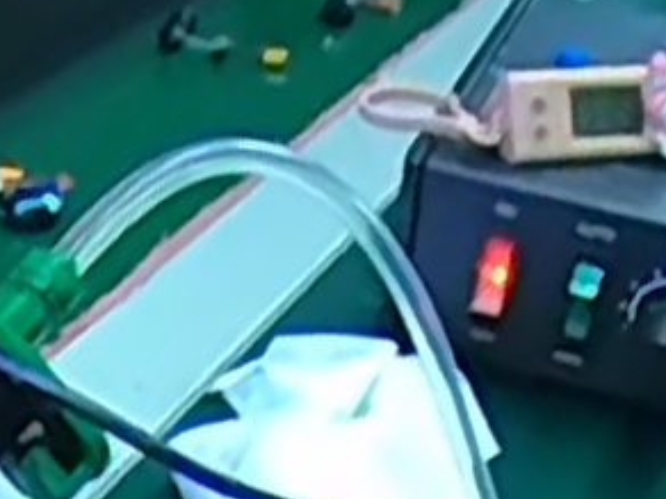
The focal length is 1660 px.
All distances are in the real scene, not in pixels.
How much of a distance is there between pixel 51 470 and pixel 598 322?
190 mm

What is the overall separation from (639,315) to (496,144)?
0.06 m

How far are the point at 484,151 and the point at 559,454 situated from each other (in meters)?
0.08

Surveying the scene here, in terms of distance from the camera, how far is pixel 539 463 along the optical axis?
1.370 feet

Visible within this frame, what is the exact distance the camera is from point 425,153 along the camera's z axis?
42.2 cm

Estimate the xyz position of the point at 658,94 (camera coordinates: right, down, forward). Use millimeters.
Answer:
(85, -41, 433)

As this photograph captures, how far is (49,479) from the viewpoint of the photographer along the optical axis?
0.879 ft

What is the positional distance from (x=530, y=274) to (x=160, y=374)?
9.9 cm

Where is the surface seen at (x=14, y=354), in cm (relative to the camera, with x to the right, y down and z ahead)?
(-4.8, 1.6, 25.6)

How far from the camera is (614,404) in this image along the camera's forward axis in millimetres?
428

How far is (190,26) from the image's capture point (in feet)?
2.13

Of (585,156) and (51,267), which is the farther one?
(585,156)

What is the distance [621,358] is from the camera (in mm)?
422

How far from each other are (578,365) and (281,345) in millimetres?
77

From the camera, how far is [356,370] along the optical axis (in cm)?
40.3

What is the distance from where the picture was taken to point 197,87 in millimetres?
681

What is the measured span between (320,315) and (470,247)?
0.142ft

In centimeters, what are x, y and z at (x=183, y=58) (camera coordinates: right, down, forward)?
(-5.9, -7.6, 67.5)

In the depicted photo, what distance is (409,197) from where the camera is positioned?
16.45 inches
